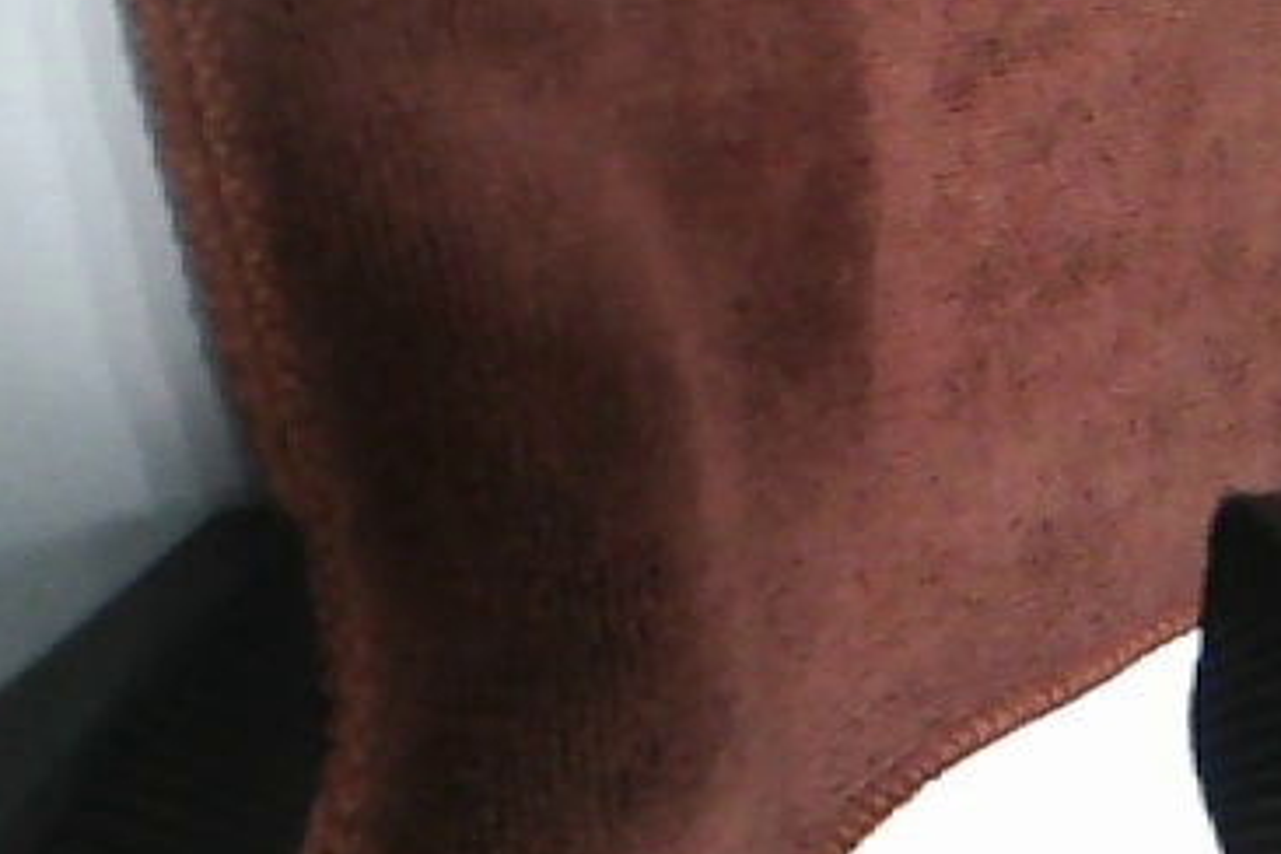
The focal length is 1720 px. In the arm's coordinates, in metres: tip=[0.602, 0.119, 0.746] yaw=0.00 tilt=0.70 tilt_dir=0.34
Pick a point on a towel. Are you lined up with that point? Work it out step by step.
Towel: at (964, 8)
Going straight down, the gripper lands at: (587, 549)
Offset right in the picture ≈ 0.049 m
Offset up in the picture ≈ 0.041 m
Picture right, in the arm's axes = (cos(yaw), sin(yaw)) = (cos(0.00), sin(0.00)) = (1.000, 0.000)
Picture up, in the arm's axes = (-sin(yaw), cos(yaw)) = (0.000, 1.000)
Move = offset right × picture right + offset up × picture up = 0.049 × (1.000, 0.000) + 0.041 × (0.000, 1.000) = (0.049, 0.041) m
Goal = tip + move = (0.602, 0.119) + (0.049, 0.041) = (0.651, 0.160) m
Distance to move = √(0.049² + 0.041²) = 0.064 m
Lined up (within 0.02 m)? 0.064 ≥ 0.02, so no
